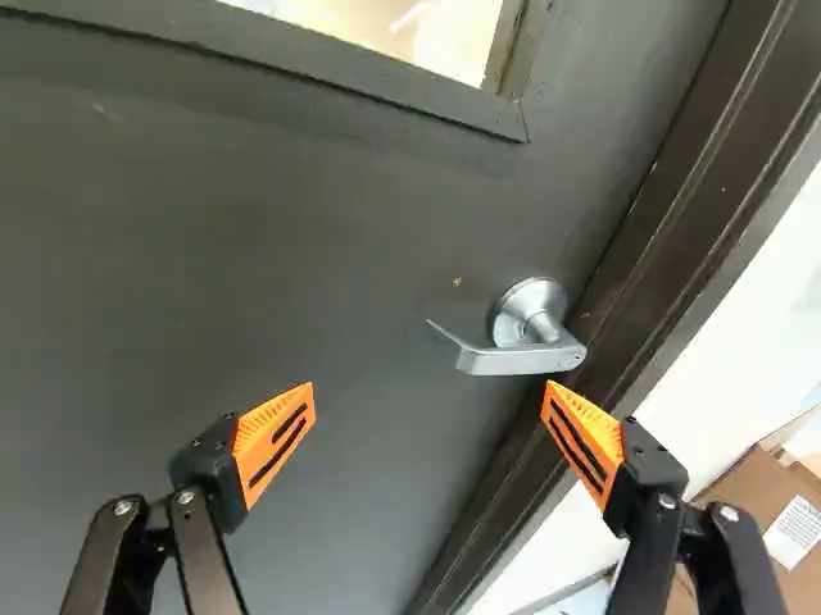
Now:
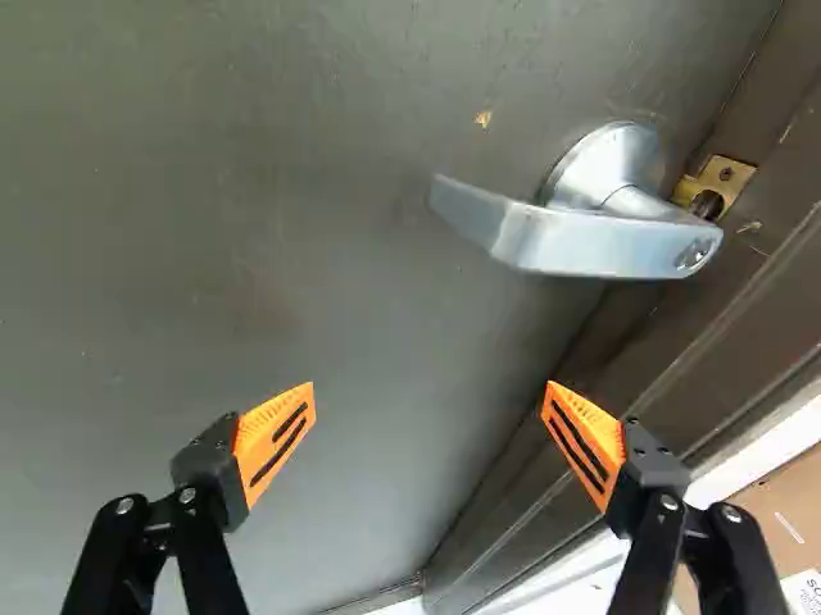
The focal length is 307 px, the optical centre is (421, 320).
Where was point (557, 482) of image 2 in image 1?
[506, 480]
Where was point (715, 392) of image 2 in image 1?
hidden
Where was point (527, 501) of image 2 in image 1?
[487, 500]
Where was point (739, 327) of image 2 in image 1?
[588, 368]
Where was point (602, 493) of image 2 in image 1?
on the gripper
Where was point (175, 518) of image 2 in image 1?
on the gripper
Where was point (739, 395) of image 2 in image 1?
hidden
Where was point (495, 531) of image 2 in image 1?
[465, 531]
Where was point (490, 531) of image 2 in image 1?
[462, 533]
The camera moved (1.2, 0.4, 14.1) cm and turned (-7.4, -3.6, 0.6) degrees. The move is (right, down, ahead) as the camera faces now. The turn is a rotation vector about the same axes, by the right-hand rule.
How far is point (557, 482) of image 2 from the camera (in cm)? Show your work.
In image 1: (506, 480)
Lens distortion: small
With the camera's turn undone = (506, 480) rotated by (7.4, 3.6, -0.6) degrees = (523, 434)
Parallax in y = 434 − 482 = -48 px
Pixels from centre = 434 − 320 = 114 px
Depth = (focal length × move down − pixels from centre × move ahead) ÷ parallax = (307 × 0.4 − 114 × 14.1) ÷ (-48) = (122.8 − 1607.4) ÷ (-48) = -1484.6 ÷ (-48) = 30.9 cm
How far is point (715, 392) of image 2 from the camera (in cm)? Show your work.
In image 1: hidden, so can't triangulate
Estimated depth ≈ 18.9 cm
